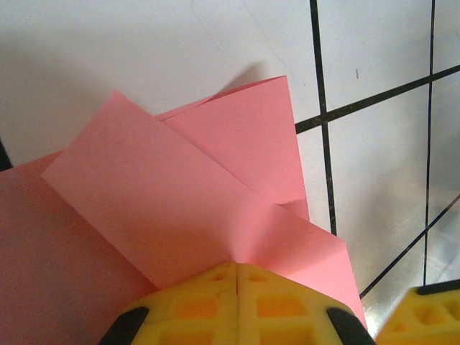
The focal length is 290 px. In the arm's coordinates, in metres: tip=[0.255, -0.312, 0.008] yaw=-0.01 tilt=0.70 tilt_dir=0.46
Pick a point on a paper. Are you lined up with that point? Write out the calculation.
Paper: pixel (167, 205)
Spot straight below the gripper: (231, 276)
Gap right in the picture ≈ -0.024 m
Gap up in the picture ≈ 0.030 m
Picture right, in the arm's axes = (cos(yaw), sin(yaw)) = (cos(-0.01), sin(-0.01)) = (1.000, -0.010)
Picture up, in the arm's axes = (-sin(yaw), cos(yaw)) = (0.010, 1.000)
Move = gap right × picture right + gap up × picture up = -0.024 × (1.000, -0.010) + 0.030 × (0.010, 1.000) = (-0.024, 0.030) m
Goal = tip + move = (0.255, -0.312) + (-0.024, 0.030) = (0.231, -0.282) m
Length of the move = √((-0.024)² + 0.030²) = 0.038 m
Lined up (within 0.02 m)? 0.038 ≥ 0.02, so no
